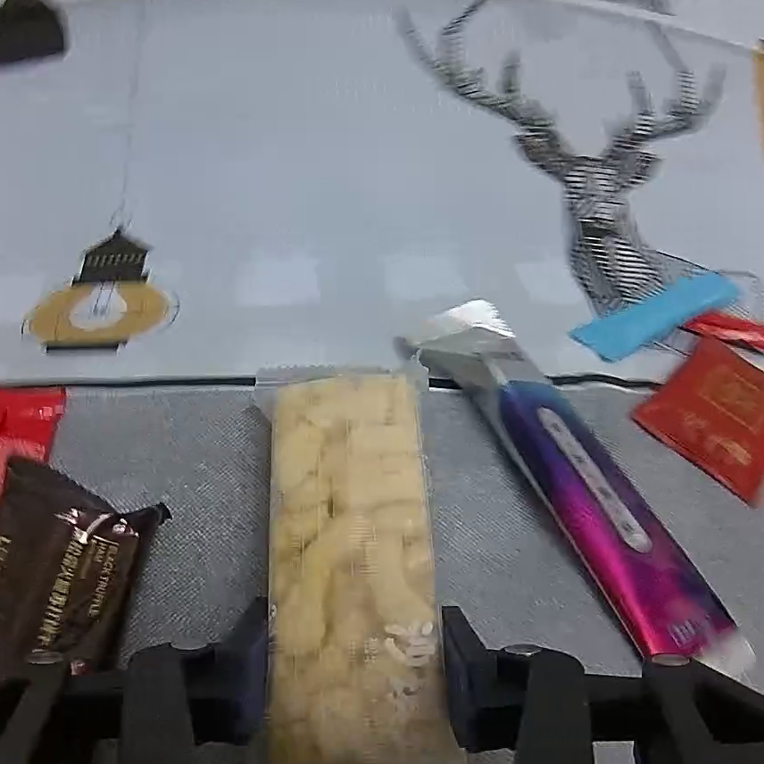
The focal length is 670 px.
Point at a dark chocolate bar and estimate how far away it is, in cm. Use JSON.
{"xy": [43, 568], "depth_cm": 15.8}
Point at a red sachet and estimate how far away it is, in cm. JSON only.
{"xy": [717, 417], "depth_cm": 22.6}
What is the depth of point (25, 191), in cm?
27.6
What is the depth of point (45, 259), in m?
0.27
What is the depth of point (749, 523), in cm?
19.6
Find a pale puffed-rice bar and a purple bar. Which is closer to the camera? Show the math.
Pale puffed-rice bar: pixel (351, 506), depth ≈ 14.1 cm
Purple bar: pixel (596, 515), depth ≈ 18.5 cm
Compare the depths: 14.1 < 18.5
Closer to the camera: pale puffed-rice bar
